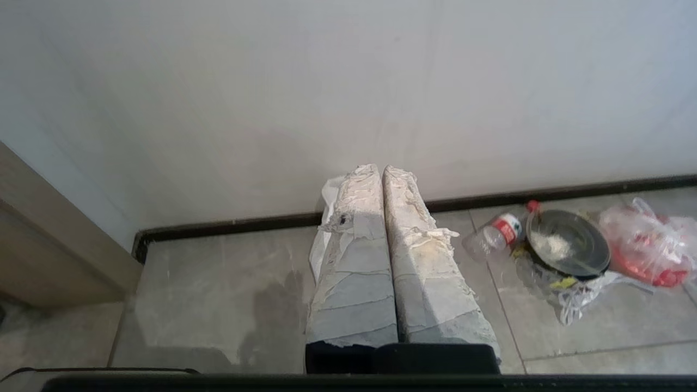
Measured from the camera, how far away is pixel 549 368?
685 millimetres

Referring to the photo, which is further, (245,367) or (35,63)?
(245,367)

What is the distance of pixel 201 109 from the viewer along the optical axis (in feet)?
1.92

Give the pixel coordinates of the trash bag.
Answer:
(325,229)

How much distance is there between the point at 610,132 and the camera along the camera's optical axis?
0.75m

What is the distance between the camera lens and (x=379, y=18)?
0.50m

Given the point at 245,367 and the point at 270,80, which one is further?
the point at 245,367

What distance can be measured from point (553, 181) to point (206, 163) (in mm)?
813

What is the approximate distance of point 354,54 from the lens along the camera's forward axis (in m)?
0.54

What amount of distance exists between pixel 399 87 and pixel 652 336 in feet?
2.36

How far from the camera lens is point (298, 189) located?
783 millimetres

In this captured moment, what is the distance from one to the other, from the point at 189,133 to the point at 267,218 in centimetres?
30.1

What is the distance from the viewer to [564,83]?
24.89 inches

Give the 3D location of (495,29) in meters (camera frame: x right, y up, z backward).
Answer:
(0.222, 0.255, -0.536)

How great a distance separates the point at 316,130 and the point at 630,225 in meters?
0.75

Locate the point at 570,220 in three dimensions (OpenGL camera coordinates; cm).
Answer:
(49.6, -5.6, -78.8)

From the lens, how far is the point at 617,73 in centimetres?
62.9

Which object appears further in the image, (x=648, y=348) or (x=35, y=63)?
(x=648, y=348)
